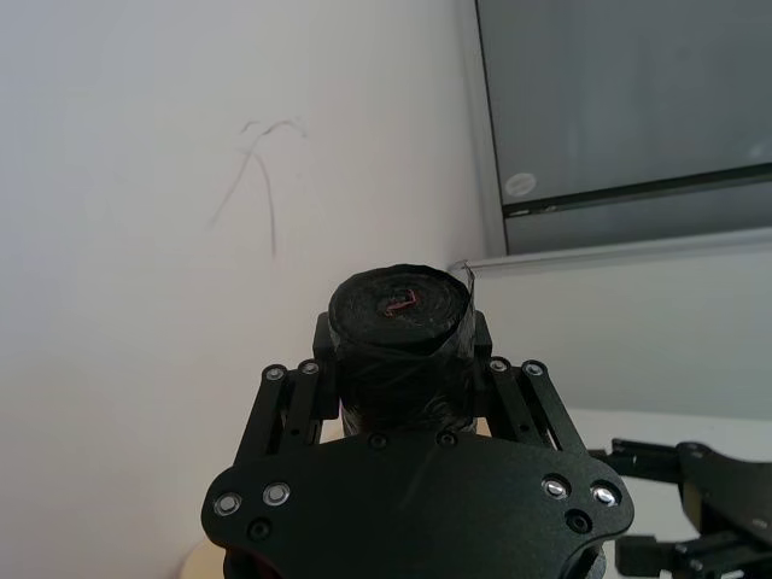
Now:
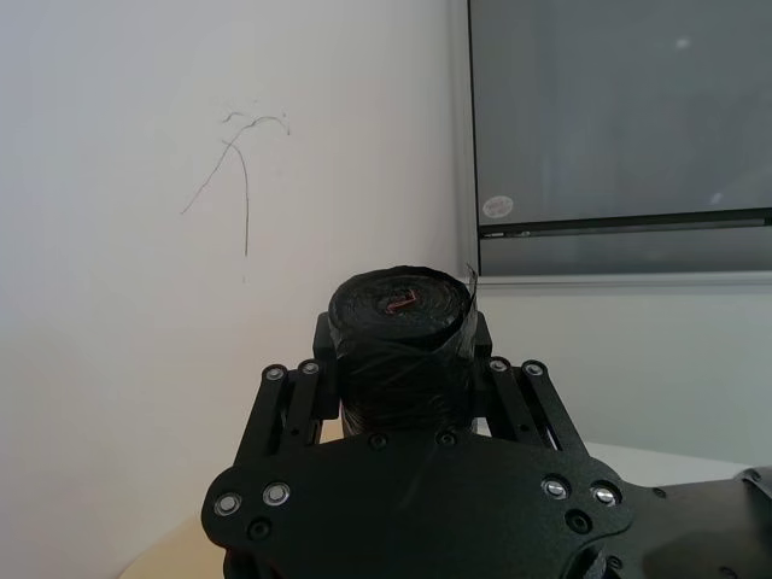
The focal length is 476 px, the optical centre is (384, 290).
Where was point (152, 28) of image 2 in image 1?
[167, 53]
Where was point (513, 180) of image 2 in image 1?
[535, 155]
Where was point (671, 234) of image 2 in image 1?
[705, 194]
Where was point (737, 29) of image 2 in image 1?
out of view
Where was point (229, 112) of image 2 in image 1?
[246, 123]
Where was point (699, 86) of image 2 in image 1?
[724, 36]
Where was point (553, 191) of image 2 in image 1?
[577, 162]
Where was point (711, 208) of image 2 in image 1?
[746, 162]
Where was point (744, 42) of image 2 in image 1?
out of view
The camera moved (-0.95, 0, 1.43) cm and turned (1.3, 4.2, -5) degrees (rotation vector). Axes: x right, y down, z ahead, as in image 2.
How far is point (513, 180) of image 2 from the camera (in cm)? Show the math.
In image 1: (535, 155)
Lens distortion: small
Corrected for the turn = (535, 155) rotated by (-1.3, -4.2, 5) degrees = (507, 181)
Disparity in x = 507 − 513 = -6 px, too small to triangulate
Depth ≈ 116.3 cm
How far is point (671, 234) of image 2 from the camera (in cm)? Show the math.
In image 1: (705, 194)
Lens distortion: small
Corrected for the turn = (705, 194) rotated by (-1.3, -4.2, 5) degrees = (662, 235)
Disparity in x = 662 − 671 = -9 px, too small to triangulate
Depth ≈ 106.3 cm
